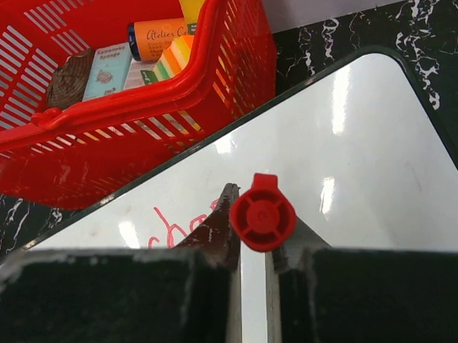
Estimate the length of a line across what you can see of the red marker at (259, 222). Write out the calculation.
True size ≈ 1.6 cm
Edges: (244, 244), (281, 192)
Size in pixels = √((281 - 244)² + (244 - 192)²) = 64 px
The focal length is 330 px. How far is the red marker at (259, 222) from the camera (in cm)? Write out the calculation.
Distance = focal length × true size / size in pixels = 330 × 1.6 / 64 = 8.2 cm
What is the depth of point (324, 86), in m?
0.227
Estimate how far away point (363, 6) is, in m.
0.532
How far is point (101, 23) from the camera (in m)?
0.543
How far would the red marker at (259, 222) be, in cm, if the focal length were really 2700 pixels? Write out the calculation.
Distance = focal length × true size / size in pixels = 2700 × 1.6 / 64 = 67.5 cm
